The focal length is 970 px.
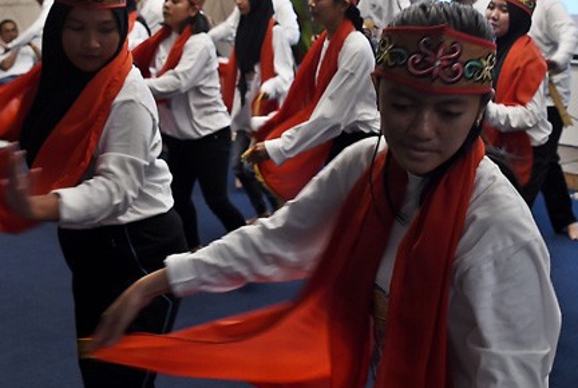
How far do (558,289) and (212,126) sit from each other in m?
1.82

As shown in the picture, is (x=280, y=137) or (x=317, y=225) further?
(x=280, y=137)

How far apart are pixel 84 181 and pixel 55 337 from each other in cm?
199

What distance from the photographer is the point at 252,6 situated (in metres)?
5.44

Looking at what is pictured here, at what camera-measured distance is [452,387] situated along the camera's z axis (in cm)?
146

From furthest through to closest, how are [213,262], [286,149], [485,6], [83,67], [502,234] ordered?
[485,6] → [286,149] → [83,67] → [213,262] → [502,234]

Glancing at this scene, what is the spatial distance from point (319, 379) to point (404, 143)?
16.6 inches

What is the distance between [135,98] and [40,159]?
0.92ft

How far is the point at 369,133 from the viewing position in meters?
4.04

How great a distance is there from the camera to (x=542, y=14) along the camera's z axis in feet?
17.4

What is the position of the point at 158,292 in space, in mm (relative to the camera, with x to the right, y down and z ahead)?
(-226, 171, 1664)

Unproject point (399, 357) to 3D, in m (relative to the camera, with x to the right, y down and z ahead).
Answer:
(0.16, 0.24, 1.44)

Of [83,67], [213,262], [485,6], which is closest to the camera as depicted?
[213,262]

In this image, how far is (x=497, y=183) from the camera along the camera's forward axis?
4.69 ft

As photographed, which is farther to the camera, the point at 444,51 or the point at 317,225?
the point at 317,225

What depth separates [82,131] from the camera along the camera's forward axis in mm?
2263

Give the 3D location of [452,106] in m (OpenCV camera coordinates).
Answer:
(0.23, -0.12, 1.41)

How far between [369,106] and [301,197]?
2.39 meters

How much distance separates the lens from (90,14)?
89.5 inches

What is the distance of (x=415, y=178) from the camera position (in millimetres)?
1519

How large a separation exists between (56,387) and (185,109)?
5.35 ft

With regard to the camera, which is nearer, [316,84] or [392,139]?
[392,139]

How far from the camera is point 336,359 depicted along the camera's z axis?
160 centimetres
